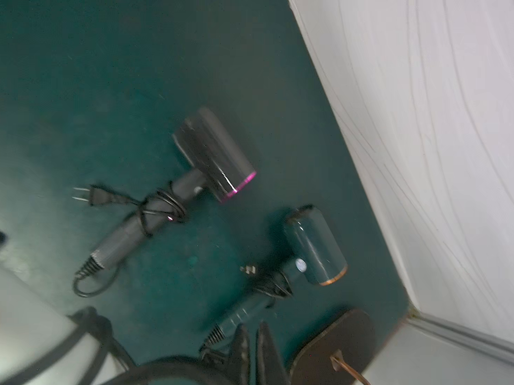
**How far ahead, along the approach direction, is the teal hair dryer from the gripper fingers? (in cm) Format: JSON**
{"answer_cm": 25.1}

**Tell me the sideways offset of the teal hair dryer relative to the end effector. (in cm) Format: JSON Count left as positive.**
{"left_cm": -11.0}

